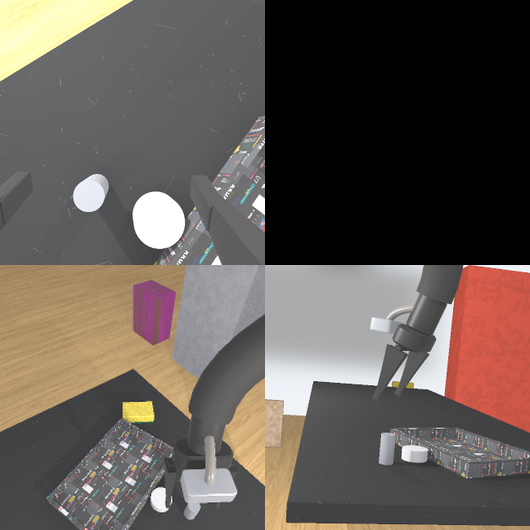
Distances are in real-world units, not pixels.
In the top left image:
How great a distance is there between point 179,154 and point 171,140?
1.8 centimetres

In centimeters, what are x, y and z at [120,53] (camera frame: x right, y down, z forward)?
(-1.4, -9.1, 24.2)

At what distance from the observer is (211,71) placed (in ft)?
0.803

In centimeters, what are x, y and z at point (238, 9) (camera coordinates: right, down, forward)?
(12.6, -14.6, 25.4)

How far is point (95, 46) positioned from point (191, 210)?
8.31 inches

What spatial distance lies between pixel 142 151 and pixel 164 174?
3.5cm

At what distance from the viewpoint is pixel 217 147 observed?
0.236 m

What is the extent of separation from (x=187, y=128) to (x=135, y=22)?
13.8 cm

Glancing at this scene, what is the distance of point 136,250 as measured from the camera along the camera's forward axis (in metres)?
0.220

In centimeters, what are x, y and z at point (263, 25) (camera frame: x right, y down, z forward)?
(15.4, -12.6, 25.4)

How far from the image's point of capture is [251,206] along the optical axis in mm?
228

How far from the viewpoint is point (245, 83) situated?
9.65 inches

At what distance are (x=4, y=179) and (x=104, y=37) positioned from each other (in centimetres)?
19.3

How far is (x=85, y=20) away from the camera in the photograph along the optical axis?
0.977 m

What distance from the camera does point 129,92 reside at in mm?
238

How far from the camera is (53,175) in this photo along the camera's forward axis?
22.4 centimetres

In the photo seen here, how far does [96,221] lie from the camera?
0.222 metres
